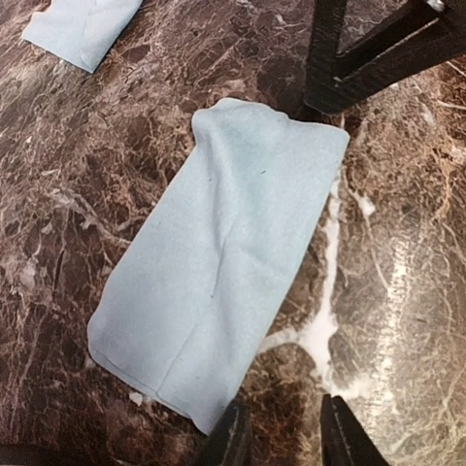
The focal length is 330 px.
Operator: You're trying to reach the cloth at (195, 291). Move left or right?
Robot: Left.
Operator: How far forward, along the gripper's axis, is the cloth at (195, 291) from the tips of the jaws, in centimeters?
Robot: 4.3 cm.
